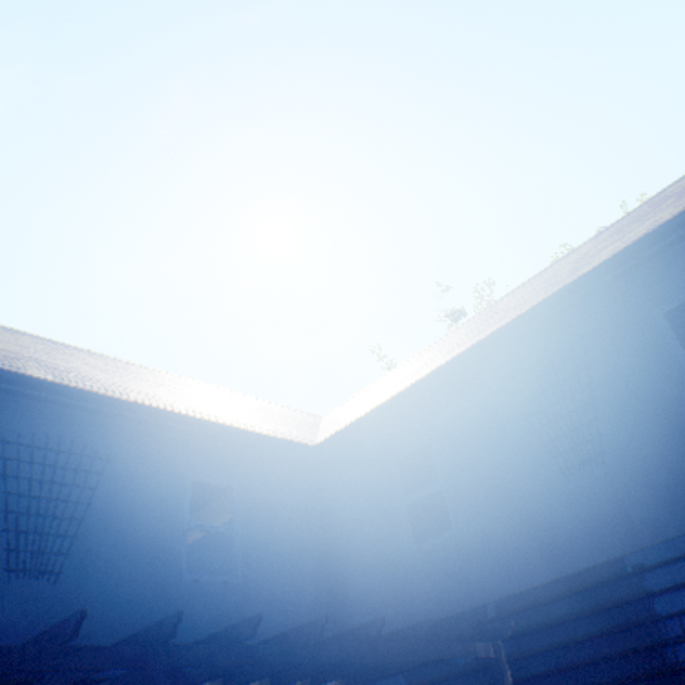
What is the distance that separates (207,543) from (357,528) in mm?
5017

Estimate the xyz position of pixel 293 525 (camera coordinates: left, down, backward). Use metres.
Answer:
(0.87, 3.19, -10.97)

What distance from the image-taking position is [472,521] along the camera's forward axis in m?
9.07

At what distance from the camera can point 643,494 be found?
734 centimetres

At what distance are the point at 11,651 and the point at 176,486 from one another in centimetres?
516

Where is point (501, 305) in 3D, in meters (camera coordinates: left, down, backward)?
(-3.72, -0.90, -13.56)

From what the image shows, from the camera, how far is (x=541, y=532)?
821 centimetres

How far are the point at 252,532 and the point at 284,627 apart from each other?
1487 mm

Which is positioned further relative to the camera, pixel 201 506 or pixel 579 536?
pixel 201 506

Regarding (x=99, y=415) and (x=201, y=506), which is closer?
(x=99, y=415)

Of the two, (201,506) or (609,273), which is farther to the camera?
(201,506)

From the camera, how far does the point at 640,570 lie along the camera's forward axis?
23.5 feet

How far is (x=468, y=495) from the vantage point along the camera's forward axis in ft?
30.3

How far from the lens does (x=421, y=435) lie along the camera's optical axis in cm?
1028

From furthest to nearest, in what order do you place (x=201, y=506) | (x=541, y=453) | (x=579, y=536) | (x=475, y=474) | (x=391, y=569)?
(x=201, y=506)
(x=391, y=569)
(x=475, y=474)
(x=541, y=453)
(x=579, y=536)

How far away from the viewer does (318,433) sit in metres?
14.3

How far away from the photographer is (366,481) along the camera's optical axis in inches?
432

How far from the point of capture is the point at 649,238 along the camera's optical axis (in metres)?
7.62

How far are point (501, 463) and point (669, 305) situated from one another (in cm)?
326

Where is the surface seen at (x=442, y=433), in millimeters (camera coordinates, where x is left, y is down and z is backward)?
(-1677, 1458, -9928)

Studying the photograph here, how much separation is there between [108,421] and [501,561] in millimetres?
6217

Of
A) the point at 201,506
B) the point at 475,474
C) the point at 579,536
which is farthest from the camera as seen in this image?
the point at 201,506

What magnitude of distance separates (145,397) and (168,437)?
0.93 m
